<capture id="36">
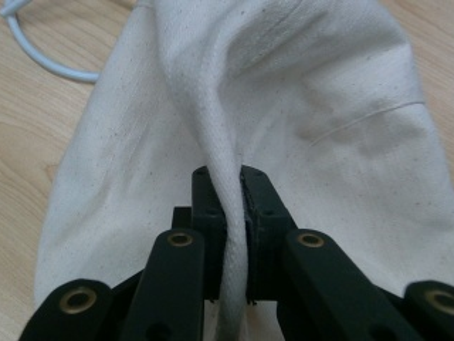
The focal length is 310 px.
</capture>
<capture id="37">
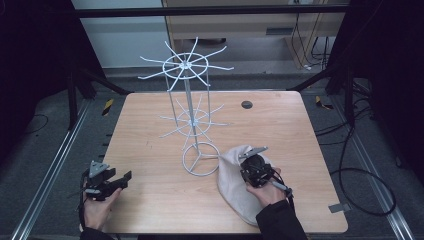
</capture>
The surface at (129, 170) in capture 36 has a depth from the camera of 14.3 cm.
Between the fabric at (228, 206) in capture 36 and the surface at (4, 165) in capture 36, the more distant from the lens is the surface at (4, 165) in capture 36.
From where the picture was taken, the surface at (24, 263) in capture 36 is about 14.9 cm away.
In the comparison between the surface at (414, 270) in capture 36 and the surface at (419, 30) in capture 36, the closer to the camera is the surface at (414, 270) in capture 36.
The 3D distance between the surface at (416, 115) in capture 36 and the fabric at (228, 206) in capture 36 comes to 10.3 cm.
